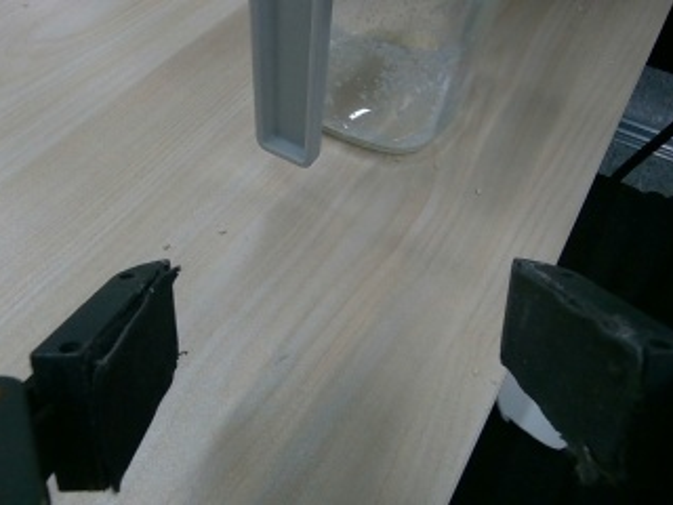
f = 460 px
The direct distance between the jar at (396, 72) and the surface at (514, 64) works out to 0.062 metres.
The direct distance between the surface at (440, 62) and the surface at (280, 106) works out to 0.103 metres.
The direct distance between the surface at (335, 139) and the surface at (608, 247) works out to 0.194 metres.
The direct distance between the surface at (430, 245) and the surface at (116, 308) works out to 0.113 metres.
